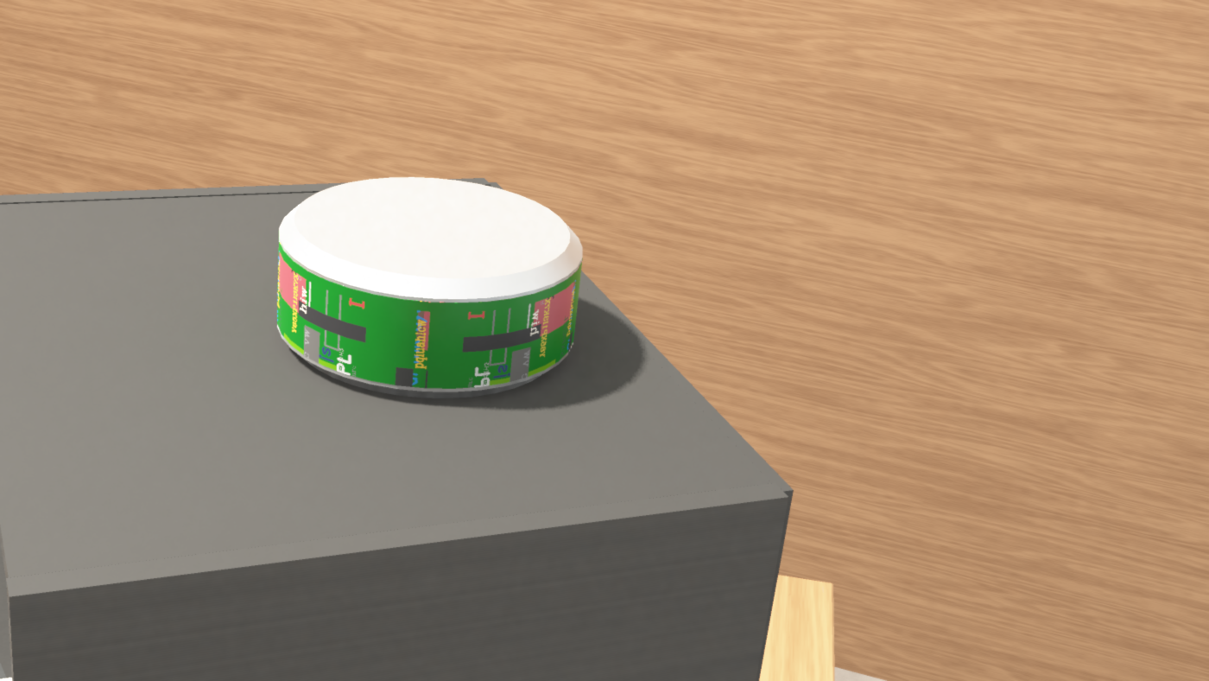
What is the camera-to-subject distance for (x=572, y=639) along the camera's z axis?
1.302 ft

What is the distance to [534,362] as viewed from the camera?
1.443ft

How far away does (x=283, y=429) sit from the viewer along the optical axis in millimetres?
410

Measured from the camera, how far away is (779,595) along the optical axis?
4.753ft

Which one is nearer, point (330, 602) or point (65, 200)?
point (330, 602)

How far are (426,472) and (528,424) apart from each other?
0.038 m

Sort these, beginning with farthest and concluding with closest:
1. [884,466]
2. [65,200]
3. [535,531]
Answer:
[884,466]
[65,200]
[535,531]

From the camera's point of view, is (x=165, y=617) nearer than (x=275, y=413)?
Yes

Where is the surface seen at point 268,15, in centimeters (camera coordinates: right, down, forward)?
(-51.6, -49.9, 247.9)

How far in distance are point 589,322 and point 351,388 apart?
8.6 cm

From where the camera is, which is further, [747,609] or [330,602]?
[747,609]

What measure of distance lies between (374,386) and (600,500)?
75mm

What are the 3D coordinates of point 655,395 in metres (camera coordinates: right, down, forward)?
(0.014, 0.015, 0.450)

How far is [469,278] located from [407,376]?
0.031m

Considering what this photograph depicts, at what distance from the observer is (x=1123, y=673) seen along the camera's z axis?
2.471 metres

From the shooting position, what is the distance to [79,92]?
103.58 inches

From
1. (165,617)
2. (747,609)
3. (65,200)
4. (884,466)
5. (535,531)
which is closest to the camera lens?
(165,617)

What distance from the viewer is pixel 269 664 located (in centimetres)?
36.5

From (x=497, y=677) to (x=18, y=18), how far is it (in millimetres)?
2478

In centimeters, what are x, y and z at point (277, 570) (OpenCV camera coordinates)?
(-7.2, 5.1, 35.5)

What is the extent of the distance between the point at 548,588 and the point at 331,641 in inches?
2.09

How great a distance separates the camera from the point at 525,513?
38.4cm

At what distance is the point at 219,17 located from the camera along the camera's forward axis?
2505 mm
